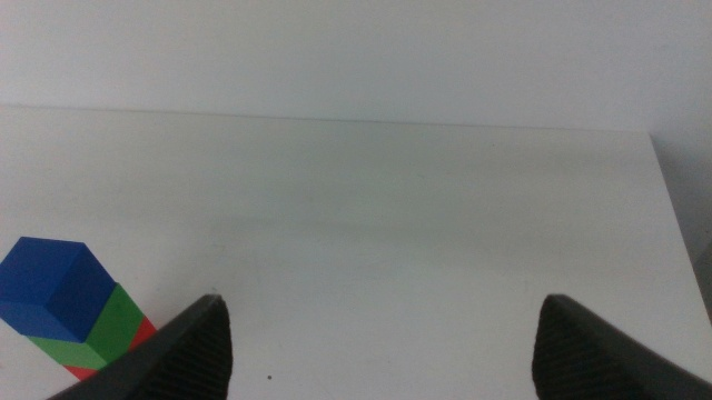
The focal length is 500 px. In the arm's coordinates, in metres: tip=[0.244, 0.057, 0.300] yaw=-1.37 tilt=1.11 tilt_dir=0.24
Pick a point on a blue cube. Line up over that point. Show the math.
Blue cube: pixel (50, 286)
Going straight down, the gripper lands: below the picture
Offset right in the picture: about -0.214 m
Offset up in the picture: about 0.120 m
Picture right, in the arm's axes = (cos(yaw), sin(yaw)) = (cos(-1.37), sin(-1.37)) = (0.199, -0.980)
Picture up, in the arm's axes = (-sin(yaw), cos(yaw)) = (0.980, 0.199)
Move = offset right * picture right + offset up * picture up = -0.214 * (0.199, -0.980) + 0.120 * (0.980, 0.199) = (0.075, 0.234) m
Target = tip + move = (0.244, 0.057) + (0.075, 0.234) = (0.319, 0.291) m
Length of the move = sqrt(0.075^2 + 0.234^2) = 0.246 m
Lined up before moving (within 0.02 m)? 0.246 >= 0.02, so no
